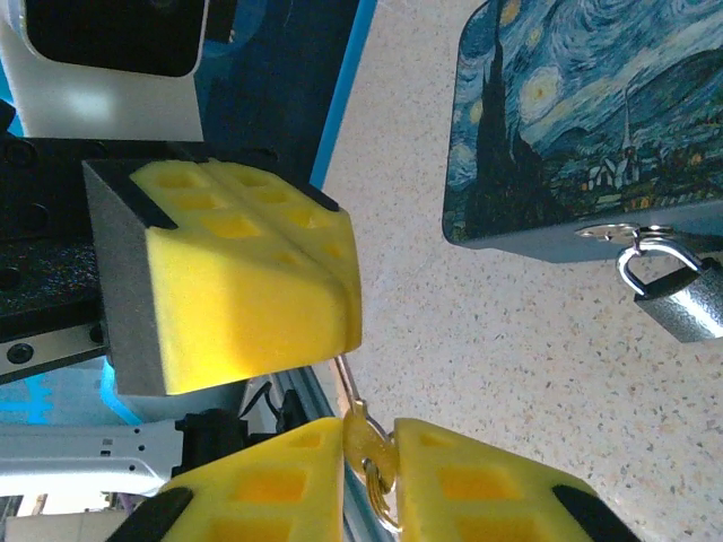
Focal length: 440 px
1. How far apart sideways are the gripper tips and the small grey padlock, and in what direction? [mm]
right: 121 mm
2. How far into the scene is the small grey padlock, counting from the camera? [mm]
168 mm
